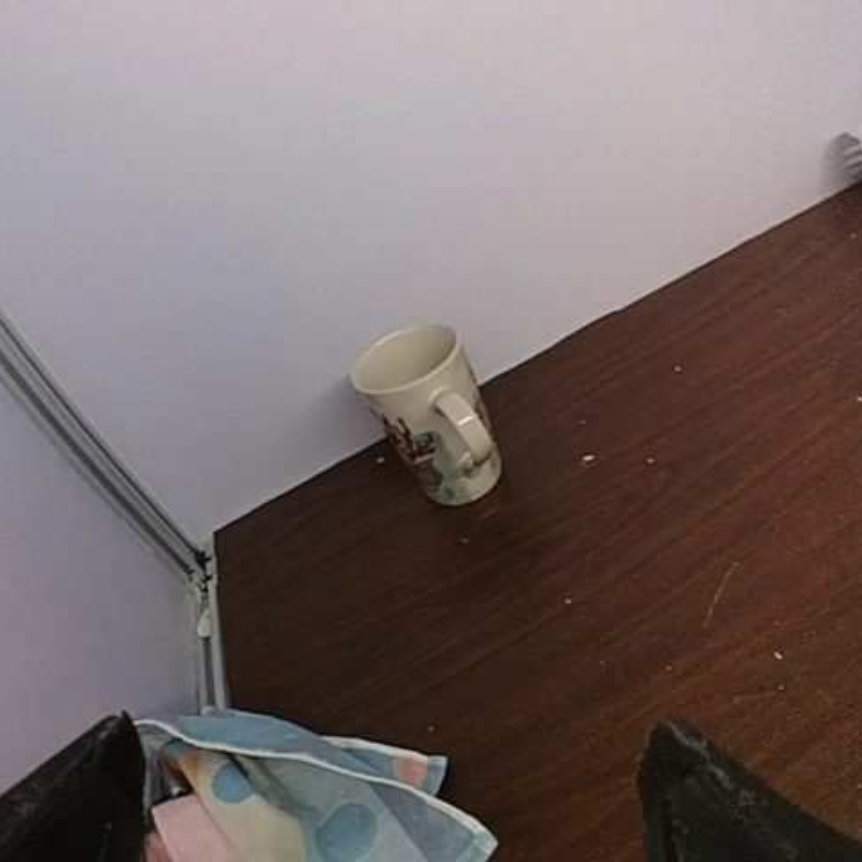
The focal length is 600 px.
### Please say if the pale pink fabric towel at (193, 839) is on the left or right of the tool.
left

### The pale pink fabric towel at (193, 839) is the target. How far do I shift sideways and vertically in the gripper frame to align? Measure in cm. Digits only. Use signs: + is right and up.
[-12.8, -27.7]

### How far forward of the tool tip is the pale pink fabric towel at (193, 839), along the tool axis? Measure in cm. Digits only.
12.6

